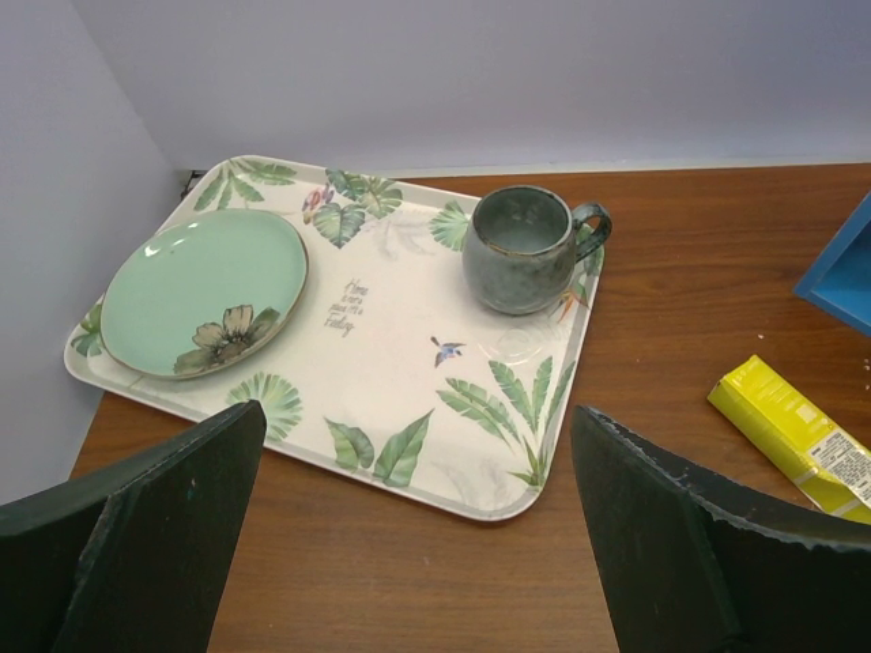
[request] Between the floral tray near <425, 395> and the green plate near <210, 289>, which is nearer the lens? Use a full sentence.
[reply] Between the green plate near <210, 289> and the floral tray near <425, 395>, the lens is nearest to the floral tray.
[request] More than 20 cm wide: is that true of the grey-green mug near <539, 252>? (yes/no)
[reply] no
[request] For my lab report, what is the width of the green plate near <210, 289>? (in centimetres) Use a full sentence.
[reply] The true width of the green plate near <210, 289> is 19.5 cm.
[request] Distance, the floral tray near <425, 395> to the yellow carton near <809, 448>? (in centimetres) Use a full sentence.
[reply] A string stretched from the floral tray near <425, 395> to the yellow carton near <809, 448> would measure 28.3 cm.
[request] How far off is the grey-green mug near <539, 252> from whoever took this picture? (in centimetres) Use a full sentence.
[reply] The z-distance from the camera to the grey-green mug near <539, 252> is 40.3 cm.
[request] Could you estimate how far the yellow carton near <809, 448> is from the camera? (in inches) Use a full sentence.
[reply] Measured from the camera, the yellow carton near <809, 448> is 14.5 in away.
